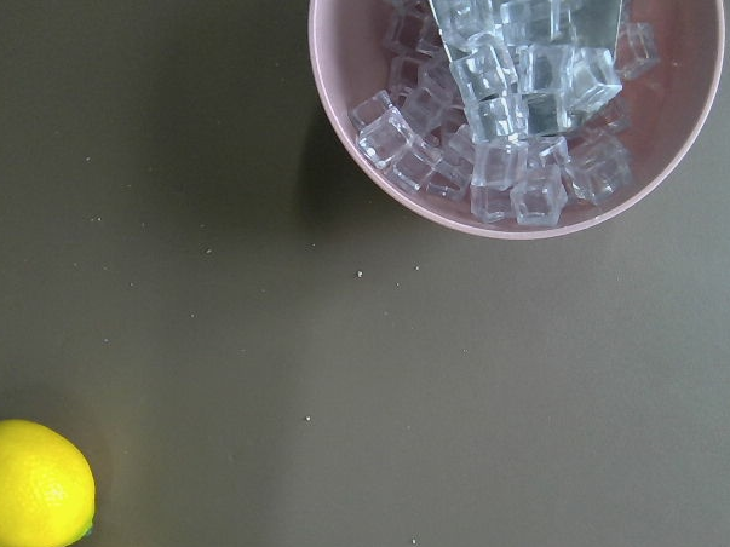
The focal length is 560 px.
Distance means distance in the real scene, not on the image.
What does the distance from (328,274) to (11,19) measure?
0.262 m

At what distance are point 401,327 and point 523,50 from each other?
0.180 meters

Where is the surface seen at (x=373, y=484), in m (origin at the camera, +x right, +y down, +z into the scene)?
(0.006, 0.138, 0.366)

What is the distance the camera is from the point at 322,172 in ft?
1.189

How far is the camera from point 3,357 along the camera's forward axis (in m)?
0.365

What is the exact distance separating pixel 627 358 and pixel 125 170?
0.348 meters

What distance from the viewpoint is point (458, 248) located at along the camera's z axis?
1.191 feet

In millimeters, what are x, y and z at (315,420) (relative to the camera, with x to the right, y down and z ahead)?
(-32, 96, 365)

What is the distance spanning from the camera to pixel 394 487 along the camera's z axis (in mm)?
366

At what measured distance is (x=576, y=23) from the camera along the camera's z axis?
0.919 feet

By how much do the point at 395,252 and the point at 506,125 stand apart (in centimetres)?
11.4

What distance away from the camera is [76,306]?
1.196 ft

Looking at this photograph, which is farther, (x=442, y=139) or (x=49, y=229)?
(x=49, y=229)

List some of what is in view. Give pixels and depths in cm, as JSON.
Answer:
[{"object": "pink ice bowl", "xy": [518, 102], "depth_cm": 27.9}]

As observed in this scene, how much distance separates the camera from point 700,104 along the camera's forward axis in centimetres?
26.9

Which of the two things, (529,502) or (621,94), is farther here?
(529,502)

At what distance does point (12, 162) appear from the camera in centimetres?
36.3
